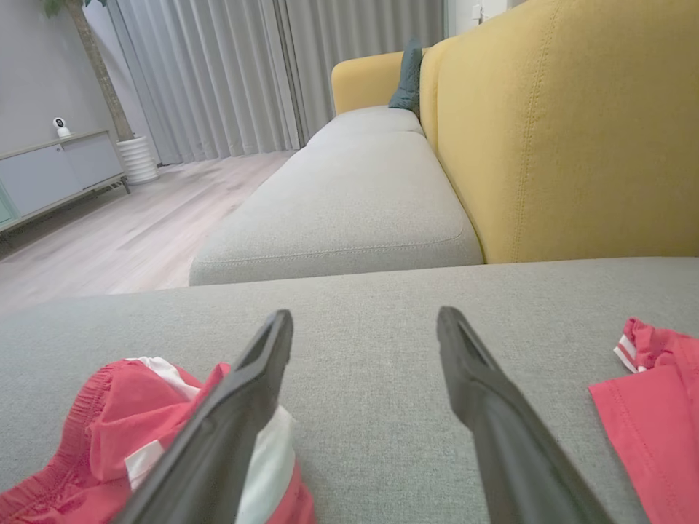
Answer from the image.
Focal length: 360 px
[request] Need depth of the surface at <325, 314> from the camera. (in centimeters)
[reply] Close to 38.2 cm.
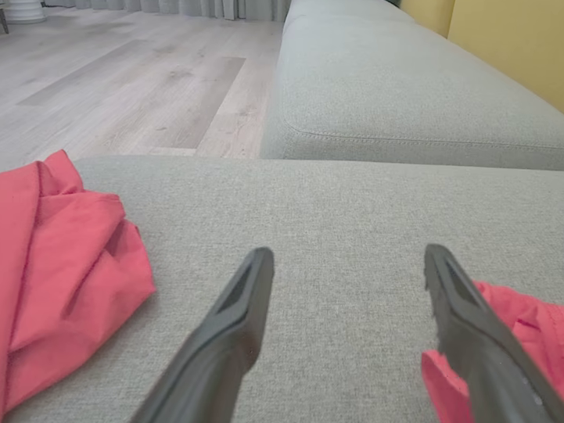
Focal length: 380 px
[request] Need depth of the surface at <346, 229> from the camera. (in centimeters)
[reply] Close to 28.7 cm.
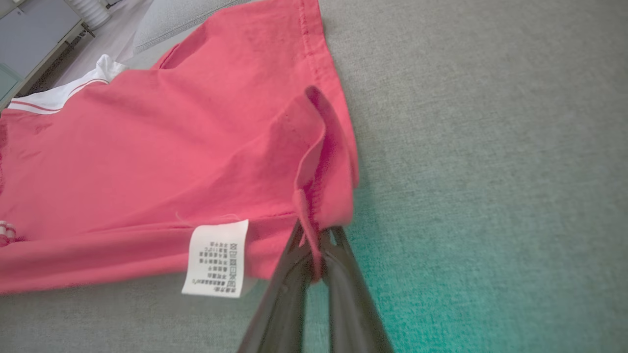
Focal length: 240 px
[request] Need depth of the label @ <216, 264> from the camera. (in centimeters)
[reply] Close to 10.6 cm.
